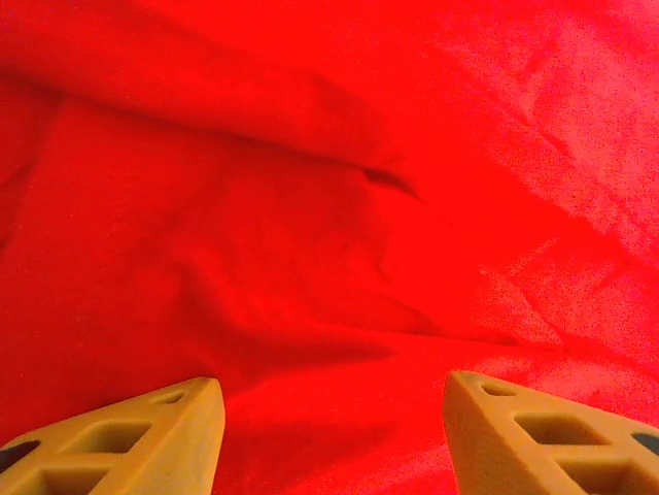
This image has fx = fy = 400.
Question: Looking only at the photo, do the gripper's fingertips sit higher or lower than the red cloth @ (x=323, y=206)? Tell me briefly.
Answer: In the photo, the gripper's fingertips appear lower than the red cloth @ (x=323, y=206).

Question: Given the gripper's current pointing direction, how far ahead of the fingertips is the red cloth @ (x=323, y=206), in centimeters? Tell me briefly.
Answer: 2.4 centimetres more.

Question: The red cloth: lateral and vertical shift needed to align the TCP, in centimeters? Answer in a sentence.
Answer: Translate 0.1 centimetres left and 3.7 centimetres up.

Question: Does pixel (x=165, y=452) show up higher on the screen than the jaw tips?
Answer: No.

